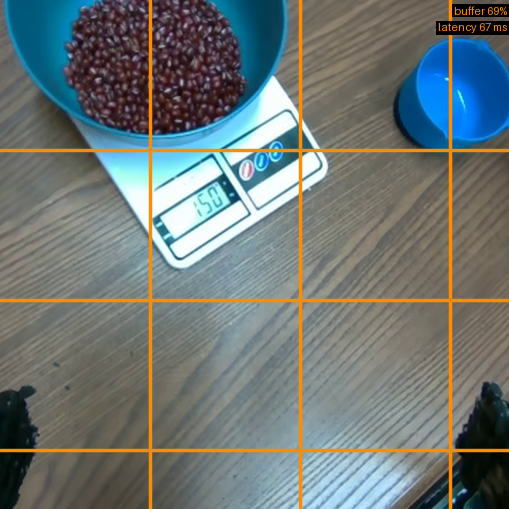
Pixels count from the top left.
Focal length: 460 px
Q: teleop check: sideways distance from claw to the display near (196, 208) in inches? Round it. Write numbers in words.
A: two inches to the left
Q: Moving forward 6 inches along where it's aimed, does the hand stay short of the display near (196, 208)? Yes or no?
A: yes
